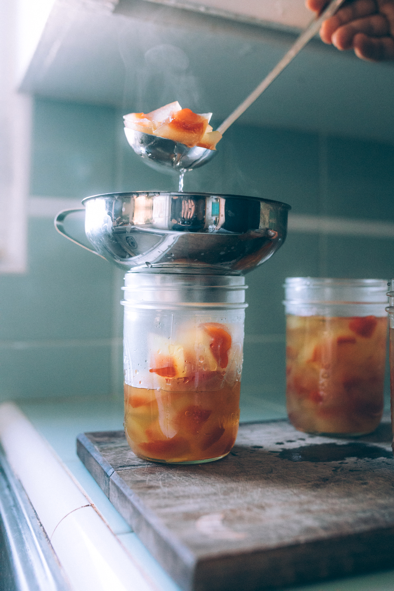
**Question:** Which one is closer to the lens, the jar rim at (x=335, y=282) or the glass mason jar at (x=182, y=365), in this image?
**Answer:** the glass mason jar

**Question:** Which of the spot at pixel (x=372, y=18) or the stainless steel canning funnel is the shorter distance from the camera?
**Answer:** the stainless steel canning funnel

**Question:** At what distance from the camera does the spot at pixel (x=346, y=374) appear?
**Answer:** ~0.566 metres

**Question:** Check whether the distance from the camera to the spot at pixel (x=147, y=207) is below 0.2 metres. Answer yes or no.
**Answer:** no

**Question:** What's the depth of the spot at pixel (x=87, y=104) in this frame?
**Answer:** ~0.773 metres

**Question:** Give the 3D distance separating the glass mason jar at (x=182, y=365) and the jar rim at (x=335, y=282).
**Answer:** ~0.158 metres

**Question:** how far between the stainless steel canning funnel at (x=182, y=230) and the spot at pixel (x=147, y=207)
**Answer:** ~0.027 metres

